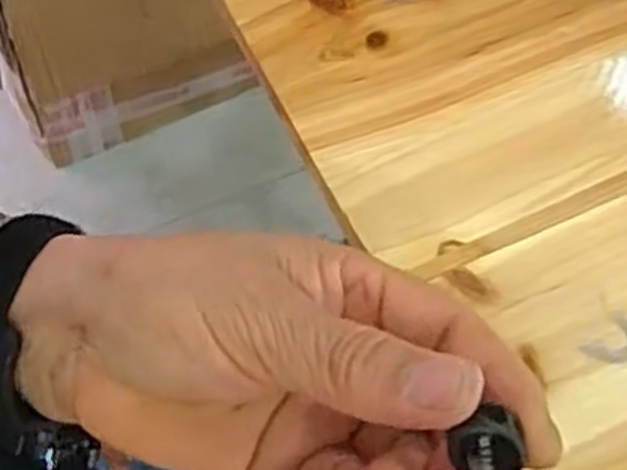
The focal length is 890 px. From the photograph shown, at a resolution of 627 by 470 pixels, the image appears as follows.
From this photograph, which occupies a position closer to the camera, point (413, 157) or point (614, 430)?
point (614, 430)

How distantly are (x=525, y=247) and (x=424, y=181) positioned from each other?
0.148 ft

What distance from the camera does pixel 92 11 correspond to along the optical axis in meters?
0.925

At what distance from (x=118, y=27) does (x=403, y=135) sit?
2.193 ft

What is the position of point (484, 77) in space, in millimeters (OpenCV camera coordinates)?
(72, -68, 390)

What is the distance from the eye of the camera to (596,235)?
36.4cm

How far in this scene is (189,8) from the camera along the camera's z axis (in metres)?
0.966

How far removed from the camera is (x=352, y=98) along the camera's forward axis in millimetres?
379

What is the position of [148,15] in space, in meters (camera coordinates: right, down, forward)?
(-0.182, -0.244, 0.958)

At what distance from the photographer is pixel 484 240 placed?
359mm

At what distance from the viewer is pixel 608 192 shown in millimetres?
372

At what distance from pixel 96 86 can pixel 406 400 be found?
0.886 m

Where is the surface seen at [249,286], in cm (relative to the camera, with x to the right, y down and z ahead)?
(-1.8, 1.3, 24.1)

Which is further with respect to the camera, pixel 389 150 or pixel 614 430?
pixel 389 150

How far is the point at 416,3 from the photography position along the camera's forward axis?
0.405 meters

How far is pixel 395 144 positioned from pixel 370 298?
133mm

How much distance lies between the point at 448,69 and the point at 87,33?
659mm

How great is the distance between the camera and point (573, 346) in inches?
13.48

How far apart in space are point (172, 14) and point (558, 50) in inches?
25.41

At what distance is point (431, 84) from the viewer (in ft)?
1.262
